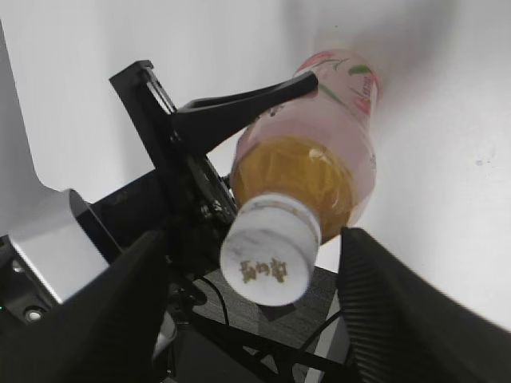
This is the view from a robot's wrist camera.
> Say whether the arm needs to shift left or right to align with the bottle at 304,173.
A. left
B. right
B
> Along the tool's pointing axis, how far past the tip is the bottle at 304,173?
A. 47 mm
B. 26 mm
B
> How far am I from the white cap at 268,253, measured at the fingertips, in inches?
0.3 in
